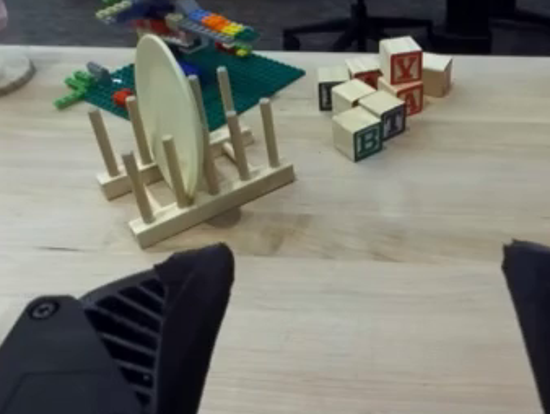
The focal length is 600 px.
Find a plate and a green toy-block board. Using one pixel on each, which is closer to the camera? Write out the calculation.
Plate: at (168, 106), depth ≈ 40.6 cm
Green toy-block board: at (257, 74), depth ≈ 60.1 cm
Compare the depths: 40.6 < 60.1
Answer: plate
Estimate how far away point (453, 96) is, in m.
0.572
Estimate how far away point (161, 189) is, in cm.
46.1
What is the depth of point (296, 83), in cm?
59.3
